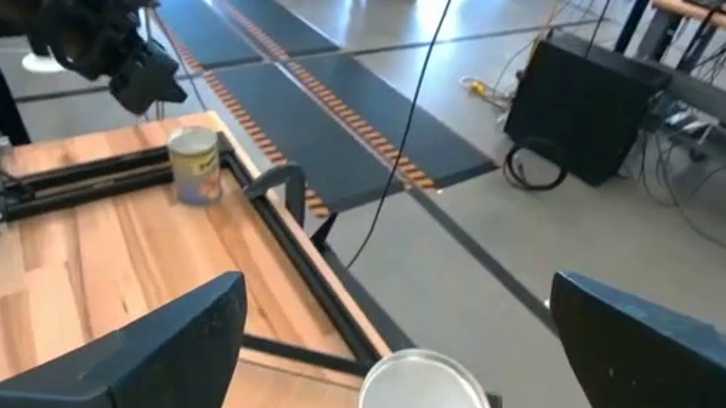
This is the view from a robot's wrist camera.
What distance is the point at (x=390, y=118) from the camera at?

About 2.64 metres

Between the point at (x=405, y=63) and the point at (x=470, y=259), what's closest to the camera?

The point at (x=470, y=259)

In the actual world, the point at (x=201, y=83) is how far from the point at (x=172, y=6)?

About 1.33 metres

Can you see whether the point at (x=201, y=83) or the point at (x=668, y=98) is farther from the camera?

The point at (x=201, y=83)

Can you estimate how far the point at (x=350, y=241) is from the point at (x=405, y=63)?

About 1.81 metres

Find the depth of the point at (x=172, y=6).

About 3.59 metres

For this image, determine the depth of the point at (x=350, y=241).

About 1.86 metres

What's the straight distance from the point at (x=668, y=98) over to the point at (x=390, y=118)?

About 1.36 metres

